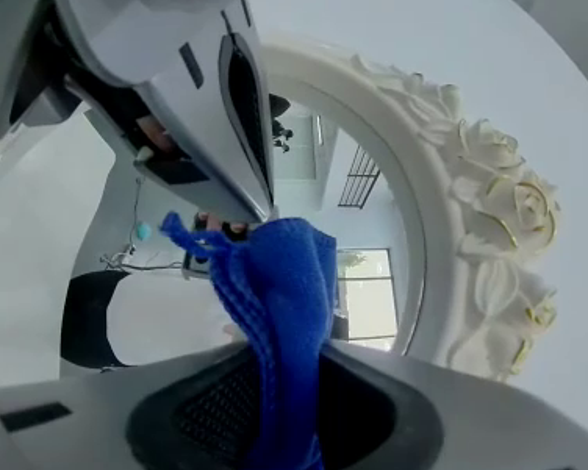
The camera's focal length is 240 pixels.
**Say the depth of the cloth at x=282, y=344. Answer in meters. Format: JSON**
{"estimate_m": 0.08}

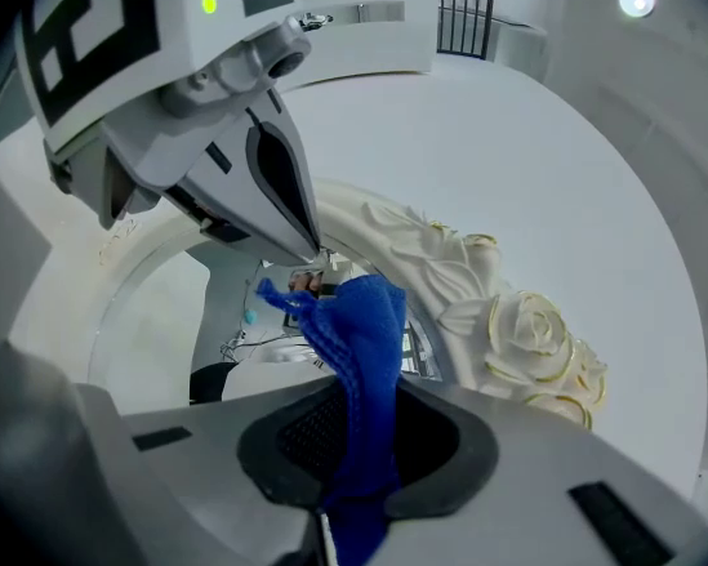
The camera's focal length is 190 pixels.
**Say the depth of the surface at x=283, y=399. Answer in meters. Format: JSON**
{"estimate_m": 0.07}

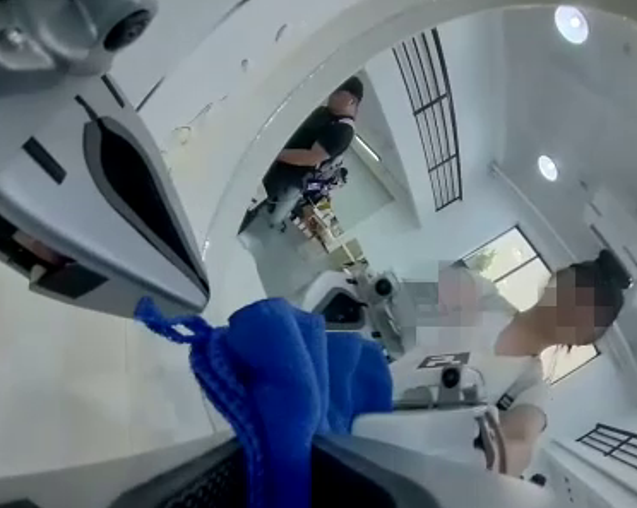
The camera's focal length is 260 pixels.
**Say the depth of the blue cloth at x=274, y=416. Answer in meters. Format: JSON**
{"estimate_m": 0.07}

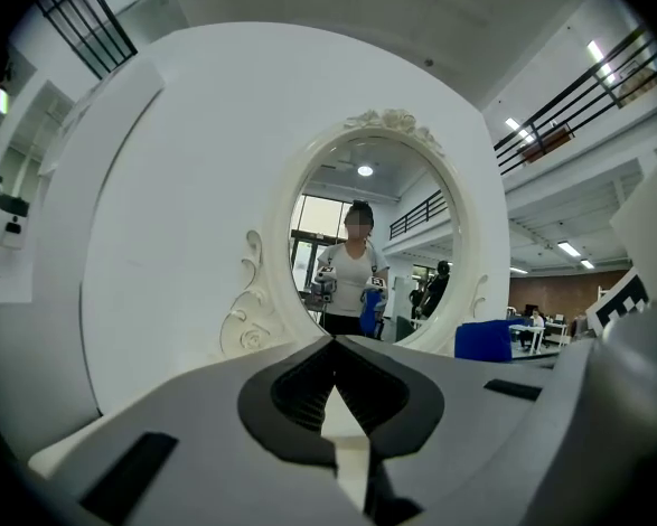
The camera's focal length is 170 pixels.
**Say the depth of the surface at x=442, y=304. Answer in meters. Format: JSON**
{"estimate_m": 0.38}

